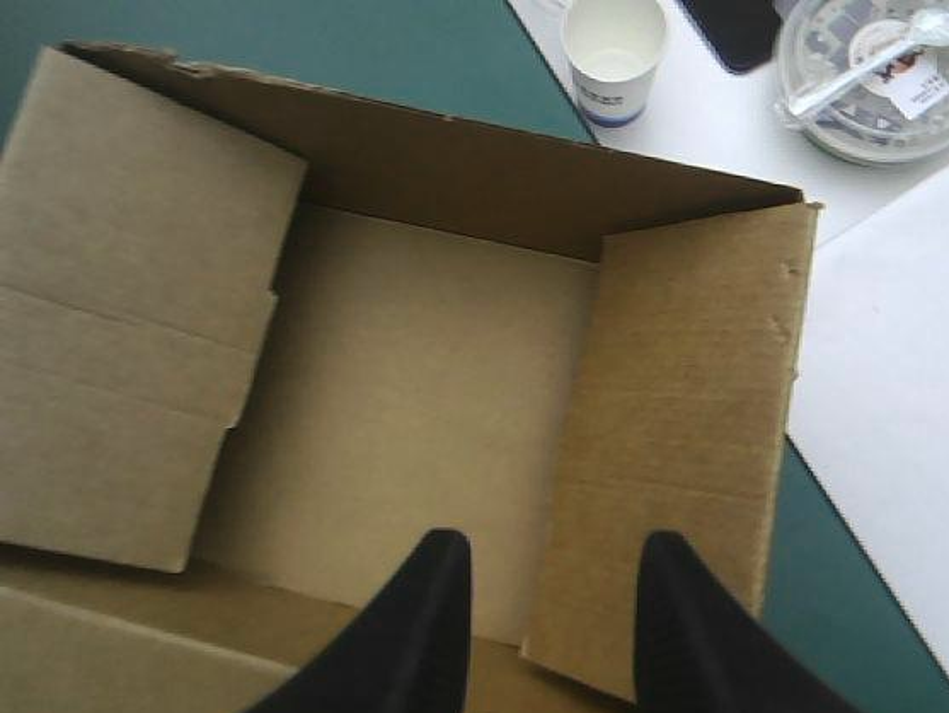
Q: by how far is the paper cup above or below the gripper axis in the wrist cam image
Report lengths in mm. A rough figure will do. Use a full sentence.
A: For the arm to point straight at the paper cup, its up/down shift in the gripper's own frame is 73mm up.
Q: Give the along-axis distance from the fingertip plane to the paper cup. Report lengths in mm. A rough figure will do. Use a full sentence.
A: Counting only the direction the gripper points, the paper cup is ahead of the jaw tips by 434mm.
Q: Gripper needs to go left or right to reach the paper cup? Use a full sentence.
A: With the gripper as reference, the paper cup sits to the right.
